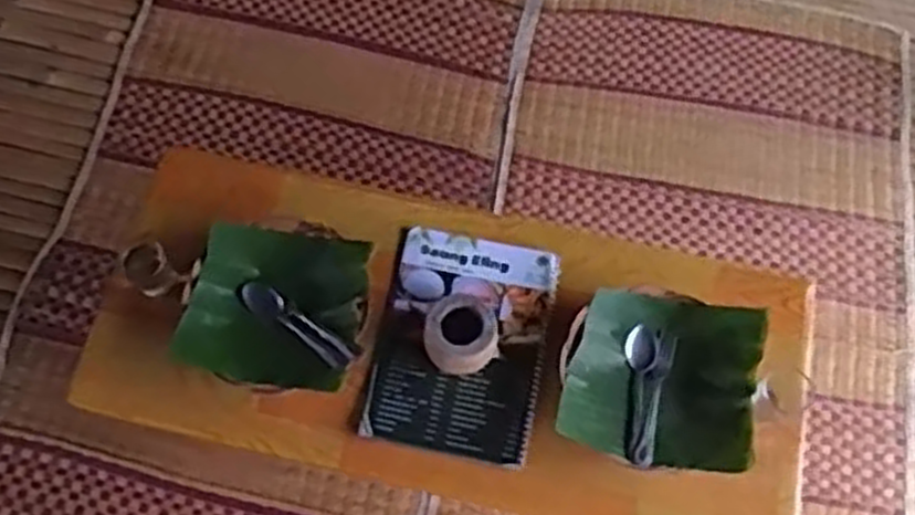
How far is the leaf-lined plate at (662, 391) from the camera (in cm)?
112.0
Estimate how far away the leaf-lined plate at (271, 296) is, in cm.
116.4
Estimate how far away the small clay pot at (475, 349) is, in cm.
114.7
